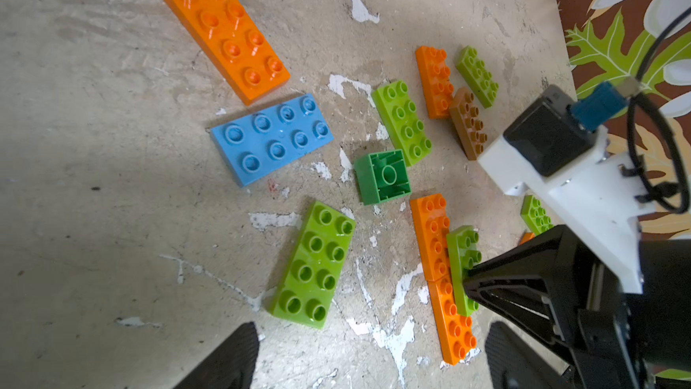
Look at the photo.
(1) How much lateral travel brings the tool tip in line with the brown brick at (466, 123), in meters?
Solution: right by 0.088 m
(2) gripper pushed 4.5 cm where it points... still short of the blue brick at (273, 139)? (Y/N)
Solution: Y
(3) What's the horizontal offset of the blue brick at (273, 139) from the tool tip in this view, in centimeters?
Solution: left by 5.8 cm
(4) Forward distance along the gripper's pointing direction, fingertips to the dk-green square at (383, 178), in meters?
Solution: 0.102 m
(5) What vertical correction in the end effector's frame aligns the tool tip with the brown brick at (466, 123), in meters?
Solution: up by 0.024 m
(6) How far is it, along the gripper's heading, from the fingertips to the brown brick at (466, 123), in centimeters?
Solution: 19.2 cm
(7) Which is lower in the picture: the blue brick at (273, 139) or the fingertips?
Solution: the fingertips
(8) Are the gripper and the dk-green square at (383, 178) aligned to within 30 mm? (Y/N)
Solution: Y
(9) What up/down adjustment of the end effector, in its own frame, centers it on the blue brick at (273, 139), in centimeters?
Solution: up by 4.3 cm
